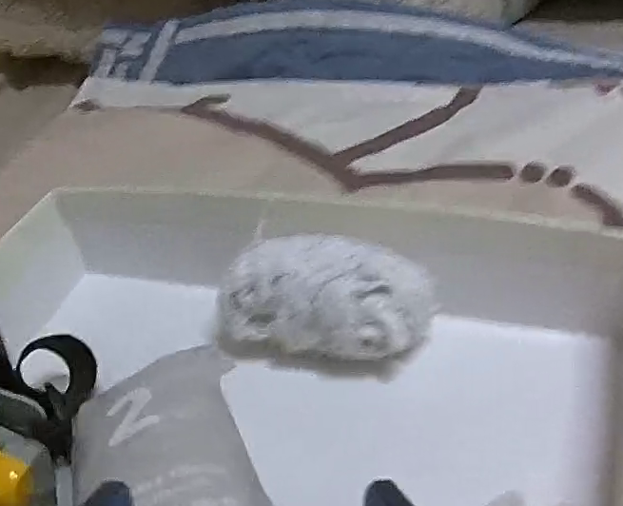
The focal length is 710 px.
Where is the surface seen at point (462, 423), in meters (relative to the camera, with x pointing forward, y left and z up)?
(0.242, -0.054, -0.059)

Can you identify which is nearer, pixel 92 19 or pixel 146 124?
pixel 146 124

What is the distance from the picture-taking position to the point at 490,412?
0.801 ft

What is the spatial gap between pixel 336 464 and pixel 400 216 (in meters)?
0.096

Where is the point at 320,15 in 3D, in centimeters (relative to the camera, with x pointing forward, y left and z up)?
(43.5, -0.7, 15.1)

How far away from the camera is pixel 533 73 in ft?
1.304

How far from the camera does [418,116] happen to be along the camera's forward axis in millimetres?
381

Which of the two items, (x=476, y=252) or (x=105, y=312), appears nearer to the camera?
(x=476, y=252)

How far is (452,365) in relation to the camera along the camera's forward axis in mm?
264

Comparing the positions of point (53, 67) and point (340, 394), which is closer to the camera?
point (340, 394)

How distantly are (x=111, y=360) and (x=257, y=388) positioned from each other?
0.071 meters

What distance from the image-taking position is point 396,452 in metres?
0.238

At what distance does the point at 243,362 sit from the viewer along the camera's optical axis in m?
0.282

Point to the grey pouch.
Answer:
[200,497]

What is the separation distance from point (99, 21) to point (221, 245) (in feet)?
1.014

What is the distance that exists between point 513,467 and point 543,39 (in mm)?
304

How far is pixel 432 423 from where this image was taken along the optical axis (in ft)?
0.802

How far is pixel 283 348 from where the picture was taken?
0.896 feet
